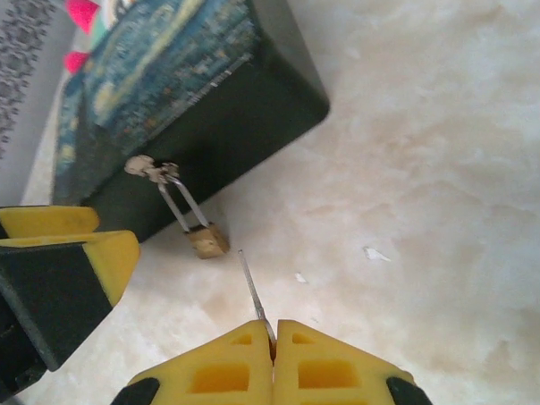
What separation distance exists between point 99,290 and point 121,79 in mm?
193

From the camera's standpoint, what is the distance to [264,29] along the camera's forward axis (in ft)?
0.63

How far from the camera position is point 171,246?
325 mm

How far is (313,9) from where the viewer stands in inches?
11.67

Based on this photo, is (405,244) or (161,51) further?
(161,51)

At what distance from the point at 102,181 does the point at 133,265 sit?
0.10m

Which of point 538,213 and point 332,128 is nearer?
point 538,213

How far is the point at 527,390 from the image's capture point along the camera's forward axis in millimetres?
148

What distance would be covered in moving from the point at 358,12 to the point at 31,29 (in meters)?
0.73

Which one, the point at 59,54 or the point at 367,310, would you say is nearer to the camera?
the point at 367,310

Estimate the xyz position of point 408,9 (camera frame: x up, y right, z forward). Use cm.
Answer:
(13.1, 9.4, 23.9)

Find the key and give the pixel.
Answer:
[254, 293]

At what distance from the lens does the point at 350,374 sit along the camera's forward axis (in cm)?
6.7

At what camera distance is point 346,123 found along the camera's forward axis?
24.4 centimetres

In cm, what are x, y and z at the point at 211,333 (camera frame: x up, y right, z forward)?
(-10.0, -4.5, 26.5)

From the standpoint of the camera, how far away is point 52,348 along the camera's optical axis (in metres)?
0.15

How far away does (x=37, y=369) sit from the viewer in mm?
152

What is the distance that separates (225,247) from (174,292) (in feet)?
0.23
